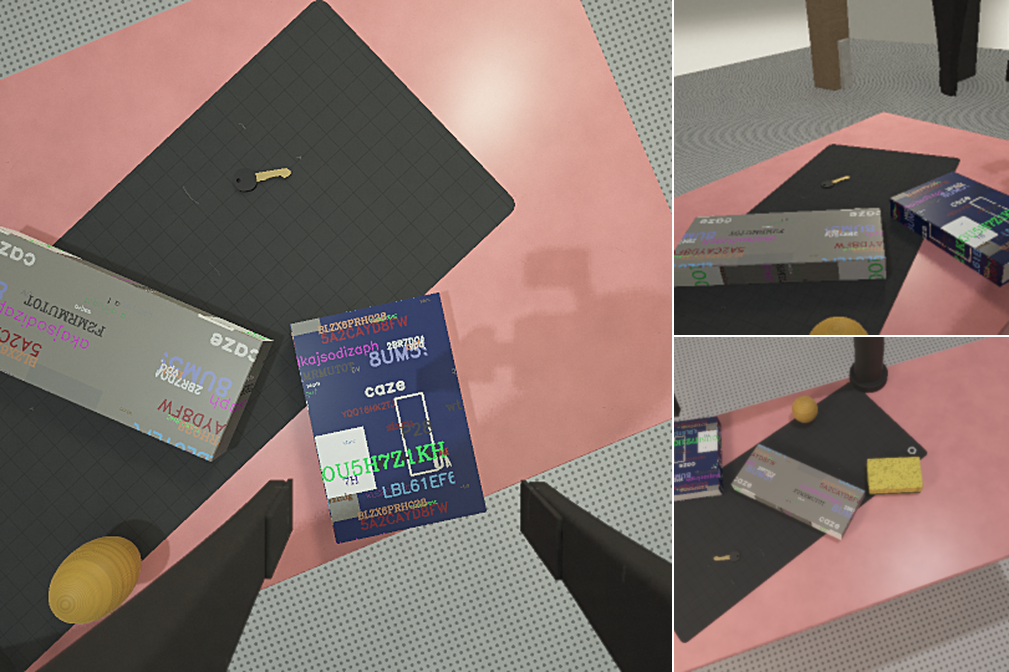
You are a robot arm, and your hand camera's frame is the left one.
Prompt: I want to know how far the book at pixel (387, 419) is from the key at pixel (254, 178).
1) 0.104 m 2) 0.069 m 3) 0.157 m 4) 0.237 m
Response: 4) 0.237 m

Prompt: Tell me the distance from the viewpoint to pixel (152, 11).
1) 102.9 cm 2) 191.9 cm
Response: 1) 102.9 cm

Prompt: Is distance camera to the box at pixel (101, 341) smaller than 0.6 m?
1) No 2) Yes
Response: 2) Yes

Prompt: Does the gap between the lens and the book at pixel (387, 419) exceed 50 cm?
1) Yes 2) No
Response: 2) No

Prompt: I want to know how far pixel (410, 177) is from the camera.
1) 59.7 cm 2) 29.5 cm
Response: 2) 29.5 cm

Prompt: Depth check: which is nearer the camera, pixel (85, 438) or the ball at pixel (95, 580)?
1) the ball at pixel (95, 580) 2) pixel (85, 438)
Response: 1) the ball at pixel (95, 580)

